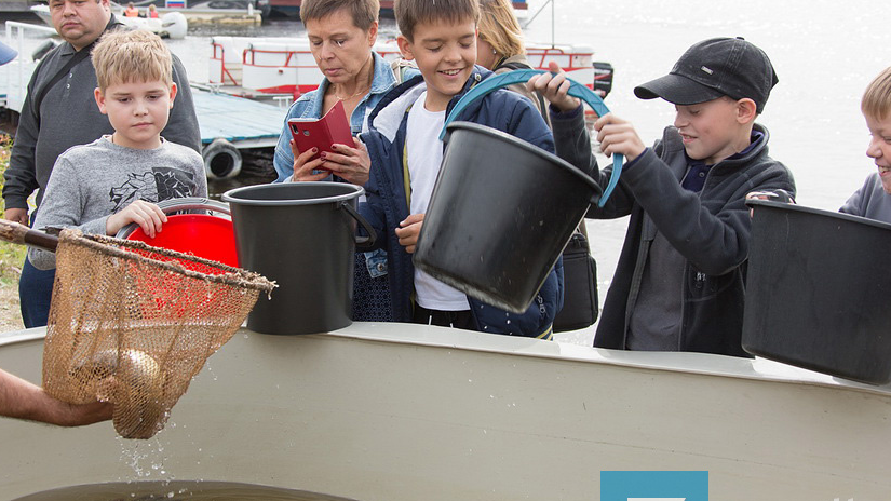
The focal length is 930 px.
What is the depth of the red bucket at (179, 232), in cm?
270.1
